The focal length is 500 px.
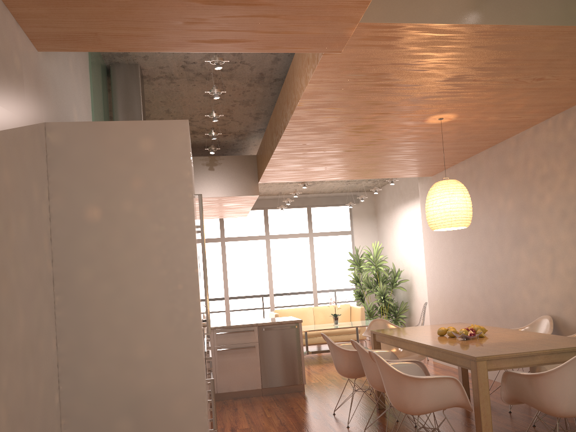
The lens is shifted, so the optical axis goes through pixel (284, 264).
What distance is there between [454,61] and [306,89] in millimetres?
1043

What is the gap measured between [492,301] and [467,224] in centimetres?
196

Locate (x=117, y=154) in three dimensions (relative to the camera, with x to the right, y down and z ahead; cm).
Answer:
(-87, -57, 258)

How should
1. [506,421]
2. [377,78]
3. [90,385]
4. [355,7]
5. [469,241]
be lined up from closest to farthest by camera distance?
1. [355,7]
2. [90,385]
3. [377,78]
4. [506,421]
5. [469,241]

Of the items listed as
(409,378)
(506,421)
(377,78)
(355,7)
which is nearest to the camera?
(355,7)

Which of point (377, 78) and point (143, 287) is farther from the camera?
point (377, 78)

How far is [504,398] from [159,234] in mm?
2542

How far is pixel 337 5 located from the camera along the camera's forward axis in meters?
2.26

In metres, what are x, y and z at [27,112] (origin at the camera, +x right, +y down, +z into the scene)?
(-1.18, -0.70, 2.28)

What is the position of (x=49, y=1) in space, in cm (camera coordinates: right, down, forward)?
(-98, -110, 208)

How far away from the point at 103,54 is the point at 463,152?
4.14 meters

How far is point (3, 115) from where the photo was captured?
1990mm

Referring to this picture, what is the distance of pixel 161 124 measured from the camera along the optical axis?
8.60 feet

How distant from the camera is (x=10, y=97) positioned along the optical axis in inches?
81.8

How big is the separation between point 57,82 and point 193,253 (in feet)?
4.20

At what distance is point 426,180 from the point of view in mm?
7533

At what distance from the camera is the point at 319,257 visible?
37.9 feet

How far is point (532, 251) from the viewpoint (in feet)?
17.1

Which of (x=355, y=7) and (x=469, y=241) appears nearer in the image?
(x=355, y=7)

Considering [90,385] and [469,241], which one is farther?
[469,241]

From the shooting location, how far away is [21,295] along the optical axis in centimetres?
205

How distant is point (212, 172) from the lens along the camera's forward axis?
686 cm

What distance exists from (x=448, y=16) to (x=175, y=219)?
1.95m
